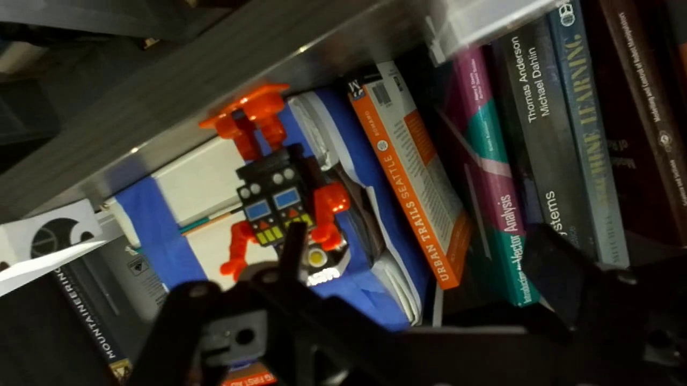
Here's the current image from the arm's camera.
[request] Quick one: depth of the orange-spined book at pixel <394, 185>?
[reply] About 28.4 cm
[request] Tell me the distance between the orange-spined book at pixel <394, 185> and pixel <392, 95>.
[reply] About 8.1 cm
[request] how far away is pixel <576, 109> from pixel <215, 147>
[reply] About 25.3 cm
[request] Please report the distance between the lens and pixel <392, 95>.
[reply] About 31.7 cm
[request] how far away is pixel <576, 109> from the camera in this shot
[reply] About 27.6 cm
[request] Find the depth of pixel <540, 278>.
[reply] About 14.8 cm
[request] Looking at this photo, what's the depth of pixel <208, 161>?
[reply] About 27.7 cm
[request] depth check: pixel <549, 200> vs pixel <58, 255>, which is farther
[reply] Pixel <549, 200>
